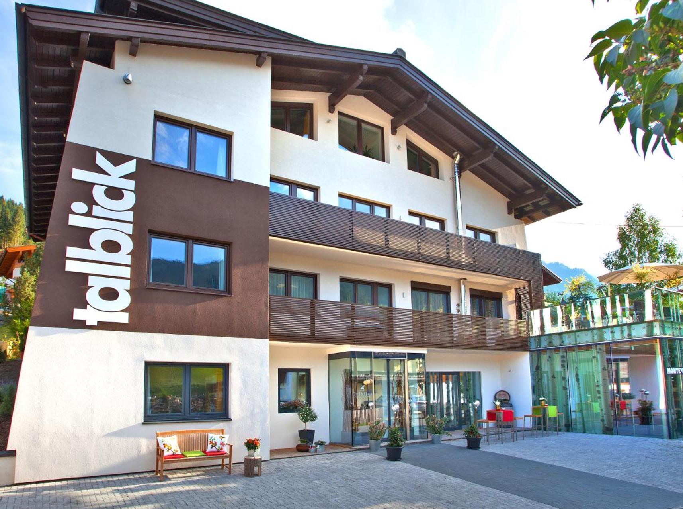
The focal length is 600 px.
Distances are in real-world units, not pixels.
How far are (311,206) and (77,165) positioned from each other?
20.0ft

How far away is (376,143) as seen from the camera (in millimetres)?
20401

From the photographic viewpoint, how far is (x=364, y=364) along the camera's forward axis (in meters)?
16.9

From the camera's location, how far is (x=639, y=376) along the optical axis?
1968 cm

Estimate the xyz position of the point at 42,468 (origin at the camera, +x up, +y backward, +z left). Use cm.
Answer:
(-382, -1094, 534)

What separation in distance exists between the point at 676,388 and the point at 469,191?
31.6ft

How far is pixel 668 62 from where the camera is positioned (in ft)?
10.1

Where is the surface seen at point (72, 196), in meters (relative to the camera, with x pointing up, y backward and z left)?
(1.18, -12.23, 5.42)

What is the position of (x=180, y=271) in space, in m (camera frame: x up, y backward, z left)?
(-0.36, -13.35, 3.56)

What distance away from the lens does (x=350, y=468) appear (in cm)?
1309

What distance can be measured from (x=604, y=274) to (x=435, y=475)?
43.2 feet

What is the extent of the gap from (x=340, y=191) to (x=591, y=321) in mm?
9555

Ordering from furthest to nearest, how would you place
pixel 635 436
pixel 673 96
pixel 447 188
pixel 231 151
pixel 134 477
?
pixel 447 188 > pixel 635 436 > pixel 231 151 > pixel 134 477 > pixel 673 96

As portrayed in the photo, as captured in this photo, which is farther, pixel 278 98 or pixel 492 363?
pixel 492 363

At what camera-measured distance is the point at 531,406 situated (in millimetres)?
21489

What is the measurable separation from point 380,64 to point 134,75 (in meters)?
7.49

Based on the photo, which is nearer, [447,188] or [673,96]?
[673,96]

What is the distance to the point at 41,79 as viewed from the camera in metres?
14.2

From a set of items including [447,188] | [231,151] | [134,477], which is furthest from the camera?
[447,188]

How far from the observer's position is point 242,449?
522 inches

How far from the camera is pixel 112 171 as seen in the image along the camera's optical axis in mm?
12688

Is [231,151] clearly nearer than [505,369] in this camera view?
Yes

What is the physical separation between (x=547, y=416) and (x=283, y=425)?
29.3ft
